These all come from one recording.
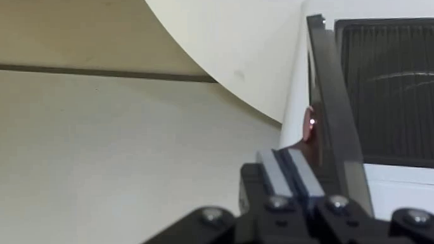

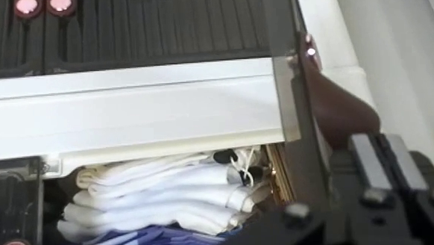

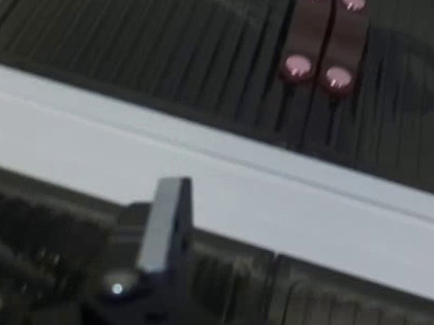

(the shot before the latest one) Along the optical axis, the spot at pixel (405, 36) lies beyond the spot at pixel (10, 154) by 53.5 cm.
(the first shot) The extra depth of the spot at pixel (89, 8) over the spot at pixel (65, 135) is 30.2 cm.
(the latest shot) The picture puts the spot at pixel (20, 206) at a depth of 37.7 cm.
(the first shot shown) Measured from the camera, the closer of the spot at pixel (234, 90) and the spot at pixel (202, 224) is the spot at pixel (202, 224).
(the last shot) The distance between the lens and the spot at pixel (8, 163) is 39.0 cm.
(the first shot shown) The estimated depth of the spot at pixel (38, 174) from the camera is 81.4 cm.
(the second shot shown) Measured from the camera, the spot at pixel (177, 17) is 42.4 cm away.
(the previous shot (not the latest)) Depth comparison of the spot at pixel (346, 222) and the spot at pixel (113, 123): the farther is the spot at pixel (113, 123).
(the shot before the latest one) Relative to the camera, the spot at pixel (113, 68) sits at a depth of 39.3 cm.
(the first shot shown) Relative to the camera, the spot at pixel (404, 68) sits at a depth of 46.4 cm.
